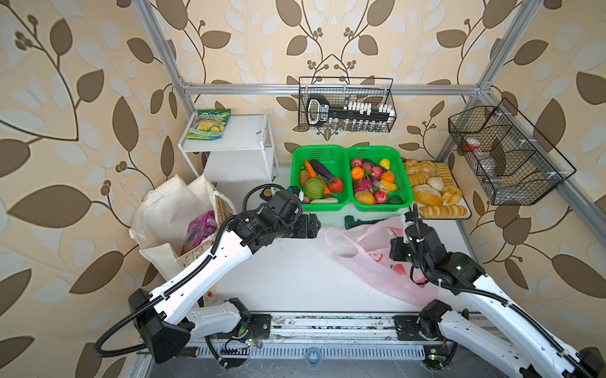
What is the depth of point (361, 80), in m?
0.92
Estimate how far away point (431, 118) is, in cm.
105.0
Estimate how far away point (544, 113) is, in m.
0.69
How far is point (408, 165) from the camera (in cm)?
115.7
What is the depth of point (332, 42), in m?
0.82
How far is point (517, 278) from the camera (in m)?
0.78
